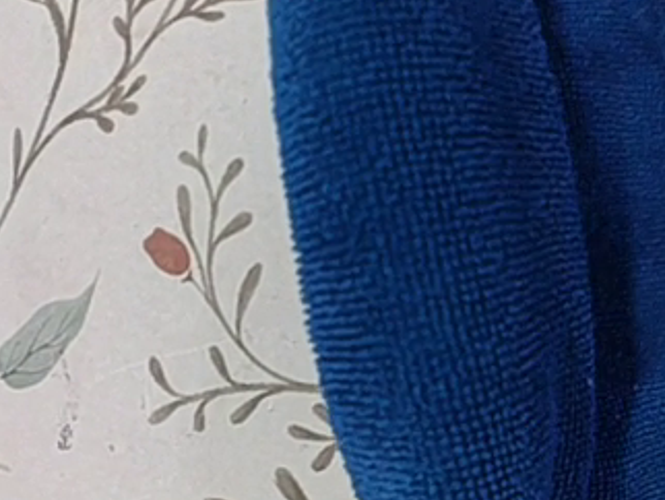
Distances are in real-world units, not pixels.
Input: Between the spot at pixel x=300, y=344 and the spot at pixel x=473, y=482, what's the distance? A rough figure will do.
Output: About 6 centimeters.
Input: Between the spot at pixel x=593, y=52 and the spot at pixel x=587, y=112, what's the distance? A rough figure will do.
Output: About 1 centimeter.
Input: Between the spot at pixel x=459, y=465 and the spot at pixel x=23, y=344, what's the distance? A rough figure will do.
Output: About 10 centimeters.
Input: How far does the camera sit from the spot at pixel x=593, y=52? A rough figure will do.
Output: About 12 centimeters.
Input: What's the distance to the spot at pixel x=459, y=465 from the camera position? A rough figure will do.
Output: About 7 centimeters.
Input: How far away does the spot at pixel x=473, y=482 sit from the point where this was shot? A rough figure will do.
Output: About 7 centimeters.
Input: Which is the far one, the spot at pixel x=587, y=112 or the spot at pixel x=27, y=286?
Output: The spot at pixel x=27, y=286.
